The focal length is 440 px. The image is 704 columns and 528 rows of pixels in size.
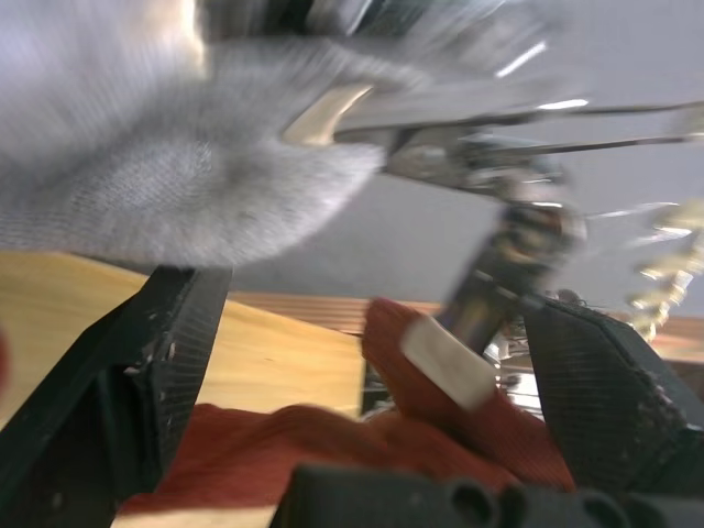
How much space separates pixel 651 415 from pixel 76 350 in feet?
0.293

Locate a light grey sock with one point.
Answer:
(165, 165)

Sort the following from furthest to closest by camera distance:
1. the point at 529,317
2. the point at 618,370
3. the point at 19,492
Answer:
the point at 529,317 → the point at 618,370 → the point at 19,492

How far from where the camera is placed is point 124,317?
0.228 ft

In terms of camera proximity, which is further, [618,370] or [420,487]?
[618,370]

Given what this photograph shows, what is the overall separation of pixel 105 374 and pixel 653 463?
8.3 cm

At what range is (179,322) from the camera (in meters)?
0.070

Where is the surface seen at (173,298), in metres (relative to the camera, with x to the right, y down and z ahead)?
(-0.030, 0.005, 0.072)

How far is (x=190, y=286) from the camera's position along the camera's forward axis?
0.239 feet

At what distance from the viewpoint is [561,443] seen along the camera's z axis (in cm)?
8.9

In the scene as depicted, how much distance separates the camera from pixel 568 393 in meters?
0.089

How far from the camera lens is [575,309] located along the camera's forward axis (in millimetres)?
92

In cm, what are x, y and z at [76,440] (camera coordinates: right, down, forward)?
(-3.8, 2.4, 5.9)

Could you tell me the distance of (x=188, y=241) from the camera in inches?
2.85

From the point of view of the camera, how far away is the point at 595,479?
0.078 meters

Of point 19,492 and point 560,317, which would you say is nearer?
point 19,492

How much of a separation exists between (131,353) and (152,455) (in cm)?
1.9

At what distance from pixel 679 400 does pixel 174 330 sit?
0.079 meters
